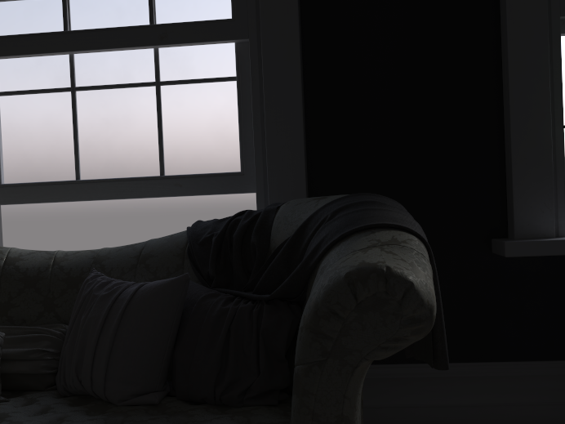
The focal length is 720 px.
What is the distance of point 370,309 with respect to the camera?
1812 millimetres

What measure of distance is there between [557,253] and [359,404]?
1614mm

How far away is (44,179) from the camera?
3605 mm

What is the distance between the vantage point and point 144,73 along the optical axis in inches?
140

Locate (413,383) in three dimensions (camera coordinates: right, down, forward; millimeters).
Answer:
(626, 819, 3441)

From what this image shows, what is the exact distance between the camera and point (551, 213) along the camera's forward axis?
10.7ft

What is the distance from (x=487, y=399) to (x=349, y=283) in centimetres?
191

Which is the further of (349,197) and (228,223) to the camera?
(228,223)

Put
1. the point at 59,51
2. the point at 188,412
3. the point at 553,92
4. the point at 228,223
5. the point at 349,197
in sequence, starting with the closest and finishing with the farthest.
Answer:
the point at 188,412, the point at 349,197, the point at 228,223, the point at 553,92, the point at 59,51

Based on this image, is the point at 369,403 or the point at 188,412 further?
the point at 369,403

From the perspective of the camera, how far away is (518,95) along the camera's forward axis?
3273mm

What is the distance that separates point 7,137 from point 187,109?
0.93 metres

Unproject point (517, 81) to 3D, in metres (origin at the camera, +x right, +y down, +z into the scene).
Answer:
(1.05, -0.58, 3.27)

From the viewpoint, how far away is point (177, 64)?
11.6 ft

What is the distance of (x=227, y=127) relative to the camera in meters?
3.52

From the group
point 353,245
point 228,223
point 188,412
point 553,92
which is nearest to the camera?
point 353,245

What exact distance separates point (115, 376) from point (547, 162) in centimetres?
209

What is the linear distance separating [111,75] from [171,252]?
1.13 meters

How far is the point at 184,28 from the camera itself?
11.3 feet

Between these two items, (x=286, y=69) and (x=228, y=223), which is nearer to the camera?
(x=228, y=223)

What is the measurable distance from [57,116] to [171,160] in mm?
616

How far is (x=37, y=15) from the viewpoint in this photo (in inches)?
140

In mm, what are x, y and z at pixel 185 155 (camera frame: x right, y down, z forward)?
(-472, -274, 3534)
